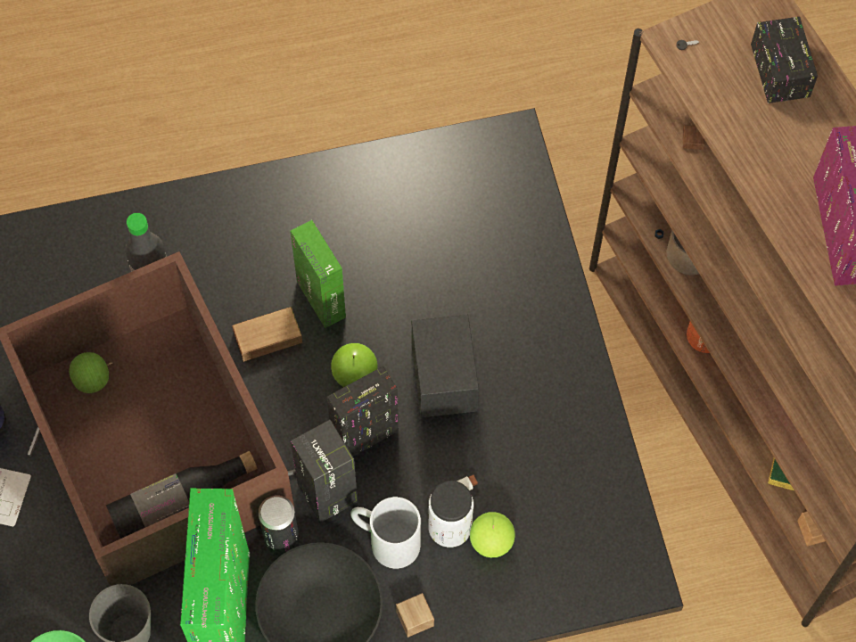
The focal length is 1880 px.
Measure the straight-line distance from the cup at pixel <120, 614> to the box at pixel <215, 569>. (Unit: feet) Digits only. 1.1
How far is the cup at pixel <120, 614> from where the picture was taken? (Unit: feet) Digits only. 9.2
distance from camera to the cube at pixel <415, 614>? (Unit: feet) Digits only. 9.1
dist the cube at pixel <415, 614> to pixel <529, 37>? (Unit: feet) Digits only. 5.9
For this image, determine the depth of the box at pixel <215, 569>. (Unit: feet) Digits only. 8.4
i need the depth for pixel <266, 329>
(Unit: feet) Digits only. 9.8
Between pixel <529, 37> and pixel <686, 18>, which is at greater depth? pixel <529, 37>
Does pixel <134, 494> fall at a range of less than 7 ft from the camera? No
